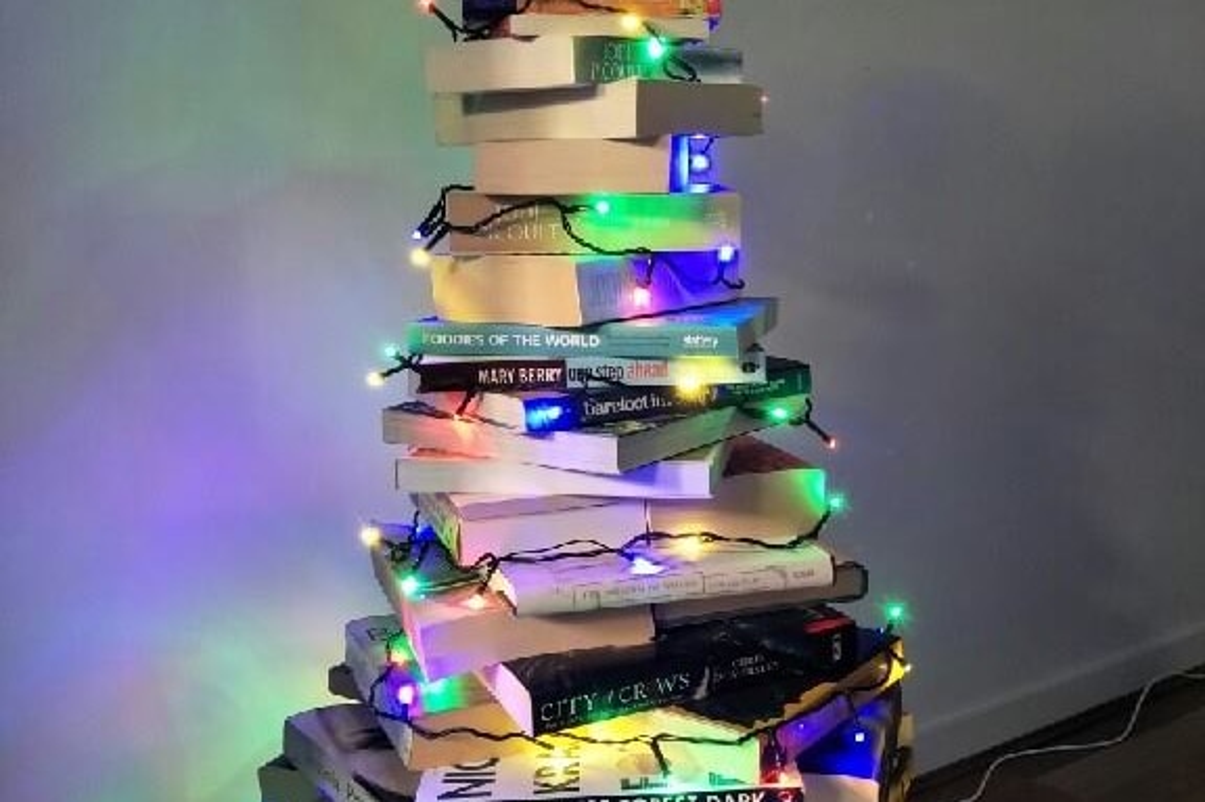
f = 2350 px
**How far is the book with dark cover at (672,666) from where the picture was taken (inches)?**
57.4

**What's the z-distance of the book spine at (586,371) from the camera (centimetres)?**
147.0

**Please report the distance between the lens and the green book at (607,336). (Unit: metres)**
1.462

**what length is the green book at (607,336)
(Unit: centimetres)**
23.0

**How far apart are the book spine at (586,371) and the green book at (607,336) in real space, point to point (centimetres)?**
2.7

